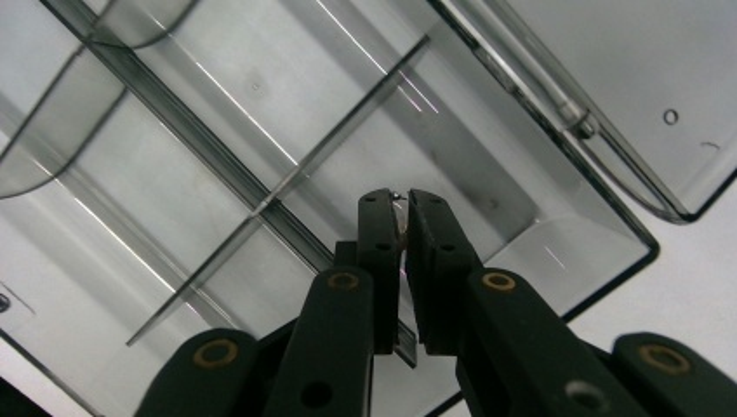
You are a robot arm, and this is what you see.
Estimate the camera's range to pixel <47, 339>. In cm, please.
14.2 centimetres
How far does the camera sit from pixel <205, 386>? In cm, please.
4.9 centimetres
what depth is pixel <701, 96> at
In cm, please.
10.3 centimetres
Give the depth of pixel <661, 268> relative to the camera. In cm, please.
11.5 centimetres
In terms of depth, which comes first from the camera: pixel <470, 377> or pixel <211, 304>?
pixel <470, 377>
